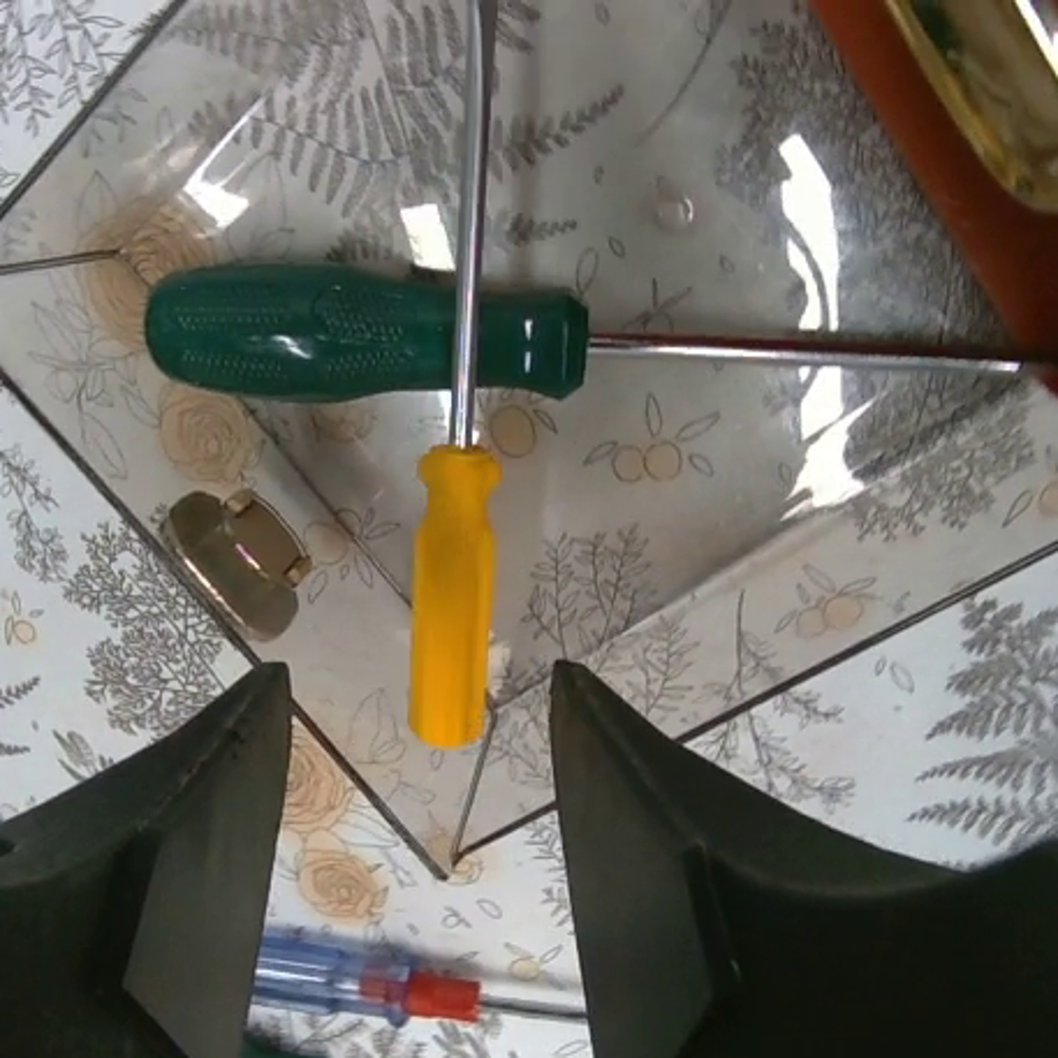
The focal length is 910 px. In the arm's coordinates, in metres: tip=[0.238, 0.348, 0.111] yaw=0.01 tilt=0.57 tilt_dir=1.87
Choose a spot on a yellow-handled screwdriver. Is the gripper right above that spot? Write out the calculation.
Yellow-handled screwdriver: pixel (452, 591)
Where the gripper would land: (465, 579)
Error right in the picture ~ -0.002 m
Error up in the picture ~ -0.002 m
Picture right, in the arm's axes = (cos(yaw), sin(yaw)) = (cos(0.01), sin(0.01)) = (1.000, 0.010)
Picture up, in the arm's axes = (-sin(yaw), cos(yaw)) = (-0.010, 1.000)
Move = error right * picture right + error up * picture up = -0.002 * (1.000, 0.010) + (-0.002) * (-0.010, 1.000) = (-0.002, -0.002) m
New position = tip + move = (0.238, 0.348) + (-0.002, -0.002) = (0.236, 0.346) m
Length of the move = sqrt((-0.002)**2 + (-0.002)**2) = 0.003 m
Lined up (within 0.02 m)? 0.003 < 0.02, so yes
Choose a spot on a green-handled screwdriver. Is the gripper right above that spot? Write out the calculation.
Green-handled screwdriver: pixel (359, 332)
Where the gripper would land: (465, 579)
Error right in the picture ~ -0.024 m
Error up in the picture ~ 0.051 m
Picture right, in the arm's axes = (cos(yaw), sin(yaw)) = (cos(0.01), sin(0.01)) = (1.000, 0.010)
Picture up, in the arm's axes = (-sin(yaw), cos(yaw)) = (-0.010, 1.000)
Move = error right * picture right + error up * picture up = -0.024 * (1.000, 0.010) + 0.051 * (-0.010, 1.000) = (-0.025, 0.051) m
New position = tip + move = (0.238, 0.348) + (-0.025, 0.051) = (0.213, 0.399) m
Length of the move = sqrt((-0.025)**2 + 0.051**2) = 0.057 m
Lined up (within 0.02 m)? 0.057 >= 0.02, so no
